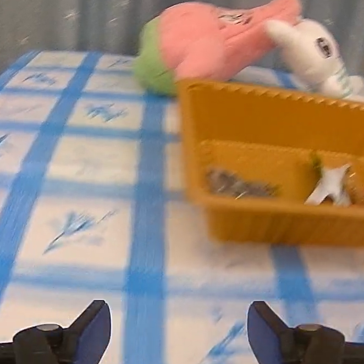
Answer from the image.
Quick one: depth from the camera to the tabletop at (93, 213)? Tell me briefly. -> 34.3 cm or so.
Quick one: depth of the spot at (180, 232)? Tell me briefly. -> Its depth is about 33.9 cm.
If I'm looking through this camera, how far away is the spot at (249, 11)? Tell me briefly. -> Estimated at 54.3 cm.
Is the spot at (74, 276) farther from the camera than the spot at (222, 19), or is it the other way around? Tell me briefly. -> The spot at (222, 19), it's more distant.
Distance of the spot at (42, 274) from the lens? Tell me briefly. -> Close to 28.1 cm.
